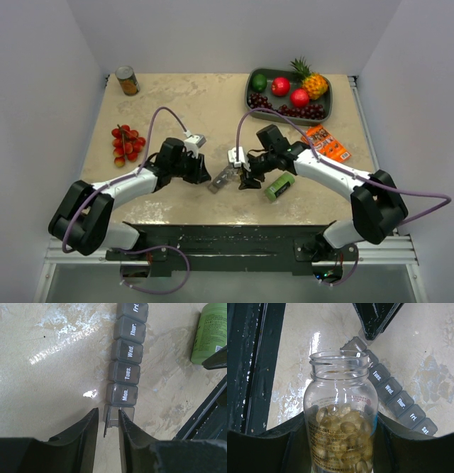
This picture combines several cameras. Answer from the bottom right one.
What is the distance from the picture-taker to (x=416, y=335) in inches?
9.59

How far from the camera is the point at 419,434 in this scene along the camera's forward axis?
73 millimetres

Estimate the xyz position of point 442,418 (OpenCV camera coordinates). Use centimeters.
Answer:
(17.3, 4.8, 24.0)

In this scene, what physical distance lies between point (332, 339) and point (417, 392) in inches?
6.77

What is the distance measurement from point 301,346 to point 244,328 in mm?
102

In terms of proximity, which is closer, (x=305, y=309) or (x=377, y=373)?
(x=377, y=373)

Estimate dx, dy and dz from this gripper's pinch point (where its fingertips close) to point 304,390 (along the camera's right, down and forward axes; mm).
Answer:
(-64, -18, 89)

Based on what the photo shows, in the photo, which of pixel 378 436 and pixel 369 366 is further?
pixel 369 366

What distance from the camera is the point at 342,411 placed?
83mm

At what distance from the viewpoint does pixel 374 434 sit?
0.101 metres

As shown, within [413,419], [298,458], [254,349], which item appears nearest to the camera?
[298,458]

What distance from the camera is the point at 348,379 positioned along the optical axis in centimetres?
8.5

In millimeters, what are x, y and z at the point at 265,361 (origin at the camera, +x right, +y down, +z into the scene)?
(-136, -50, 243)

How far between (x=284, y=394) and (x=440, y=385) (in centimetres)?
27.2

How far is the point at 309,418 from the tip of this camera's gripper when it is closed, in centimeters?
6.2

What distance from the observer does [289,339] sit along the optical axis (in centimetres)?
24.0

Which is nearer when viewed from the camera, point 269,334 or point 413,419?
point 413,419

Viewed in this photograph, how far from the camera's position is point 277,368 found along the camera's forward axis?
23.8cm

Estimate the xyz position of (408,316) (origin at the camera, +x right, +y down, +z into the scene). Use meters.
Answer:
(0.116, -0.132, 0.244)

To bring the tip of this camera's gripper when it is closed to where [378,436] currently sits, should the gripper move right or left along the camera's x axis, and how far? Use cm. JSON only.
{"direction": "right", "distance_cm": 2.6}

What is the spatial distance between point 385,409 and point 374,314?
0.487 feet

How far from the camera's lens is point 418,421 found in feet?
0.707

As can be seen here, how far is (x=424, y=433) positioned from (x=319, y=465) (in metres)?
0.189

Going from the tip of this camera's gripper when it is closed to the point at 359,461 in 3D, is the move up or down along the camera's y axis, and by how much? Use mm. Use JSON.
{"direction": "down", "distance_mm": 28}

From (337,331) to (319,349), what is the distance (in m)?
0.044

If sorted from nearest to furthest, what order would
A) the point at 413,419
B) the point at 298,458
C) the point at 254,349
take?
the point at 298,458 → the point at 413,419 → the point at 254,349

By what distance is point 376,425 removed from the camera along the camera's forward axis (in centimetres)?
10.2
